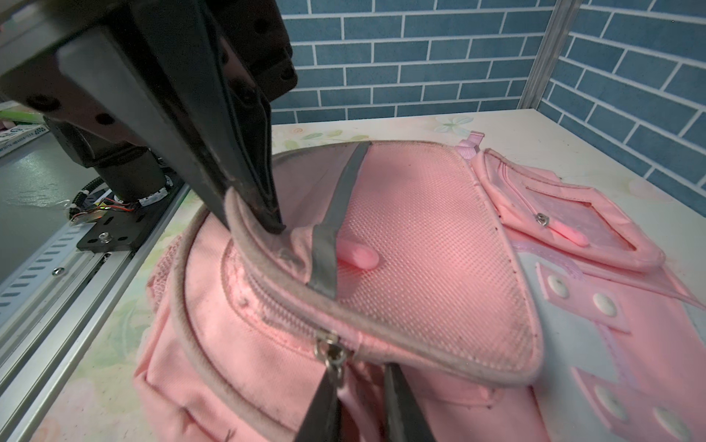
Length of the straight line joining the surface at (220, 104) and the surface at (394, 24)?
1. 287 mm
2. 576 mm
2
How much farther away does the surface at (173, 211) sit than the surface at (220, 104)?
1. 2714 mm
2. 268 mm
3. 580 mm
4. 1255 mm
2
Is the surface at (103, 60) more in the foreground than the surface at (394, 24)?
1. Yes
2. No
1
